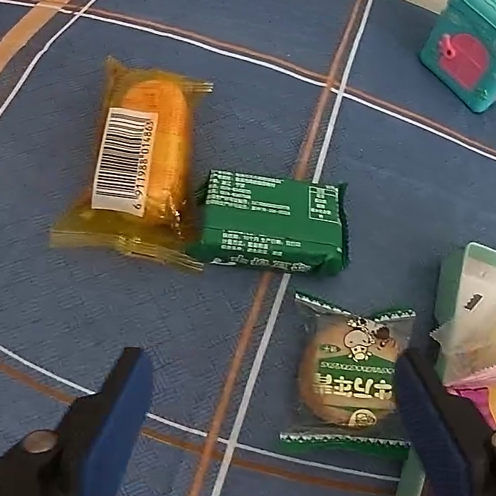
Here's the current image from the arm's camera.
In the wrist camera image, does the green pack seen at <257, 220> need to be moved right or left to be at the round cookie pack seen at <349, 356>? right
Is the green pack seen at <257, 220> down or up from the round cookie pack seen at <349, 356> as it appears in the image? up
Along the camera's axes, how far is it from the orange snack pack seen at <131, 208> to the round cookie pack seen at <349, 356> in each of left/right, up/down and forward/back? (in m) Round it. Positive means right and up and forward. 0.10, -0.07, 0.00
